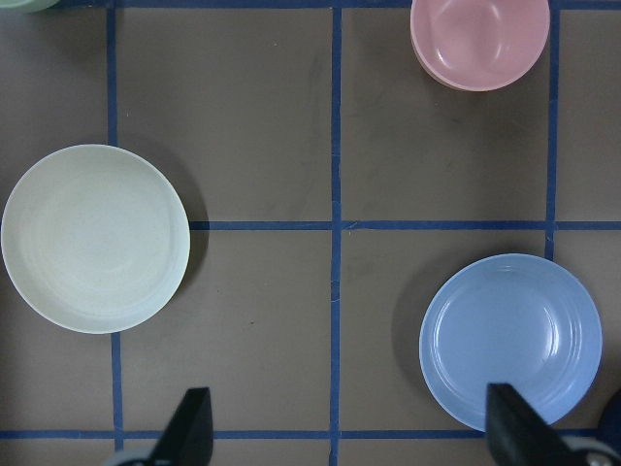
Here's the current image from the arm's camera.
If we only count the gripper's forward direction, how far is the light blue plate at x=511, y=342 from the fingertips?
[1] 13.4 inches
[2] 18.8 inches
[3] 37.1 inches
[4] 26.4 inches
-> 1
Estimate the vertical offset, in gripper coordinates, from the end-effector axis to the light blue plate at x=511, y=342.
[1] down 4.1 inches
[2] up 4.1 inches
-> 1
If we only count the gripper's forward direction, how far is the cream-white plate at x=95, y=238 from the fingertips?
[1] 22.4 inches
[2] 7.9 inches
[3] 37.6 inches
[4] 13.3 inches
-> 4
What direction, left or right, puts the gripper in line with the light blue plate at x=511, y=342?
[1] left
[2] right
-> 2
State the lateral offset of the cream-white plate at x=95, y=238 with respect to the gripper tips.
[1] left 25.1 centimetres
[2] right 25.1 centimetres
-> 1
